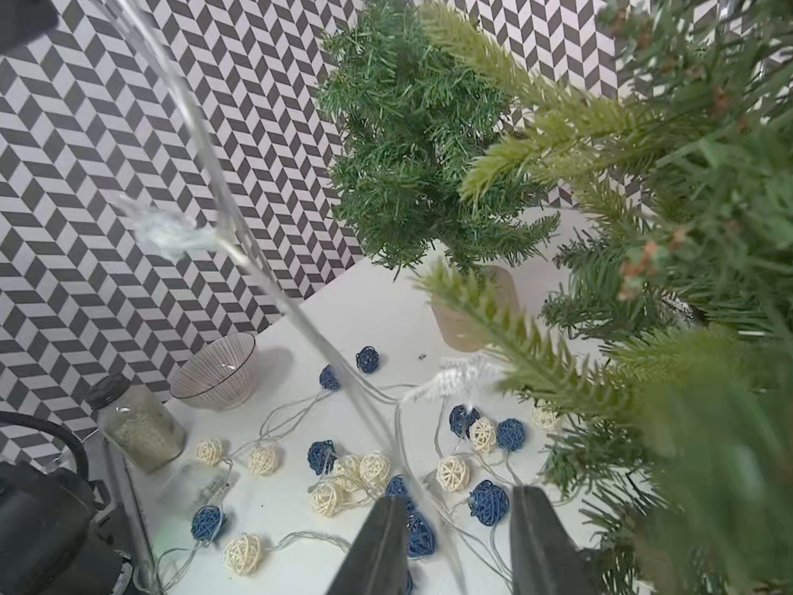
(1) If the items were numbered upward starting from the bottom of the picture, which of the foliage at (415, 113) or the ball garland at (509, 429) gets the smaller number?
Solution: the ball garland
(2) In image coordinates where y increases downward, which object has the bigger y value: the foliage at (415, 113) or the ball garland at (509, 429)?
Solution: the ball garland
